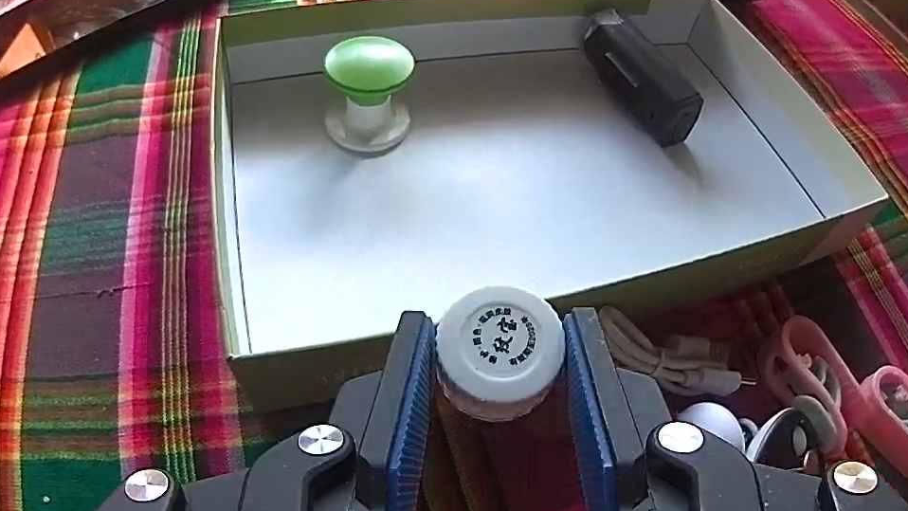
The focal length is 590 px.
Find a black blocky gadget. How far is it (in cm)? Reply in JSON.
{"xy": [643, 89], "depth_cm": 23.9}
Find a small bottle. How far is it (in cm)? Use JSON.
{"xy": [498, 368], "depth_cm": 11.0}
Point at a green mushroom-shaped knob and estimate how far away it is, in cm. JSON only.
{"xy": [366, 94], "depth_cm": 19.5}
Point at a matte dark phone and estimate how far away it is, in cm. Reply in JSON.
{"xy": [106, 3], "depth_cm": 24.1}
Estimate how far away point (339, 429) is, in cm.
7.8
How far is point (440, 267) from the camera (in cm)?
18.7
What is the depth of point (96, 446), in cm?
12.6
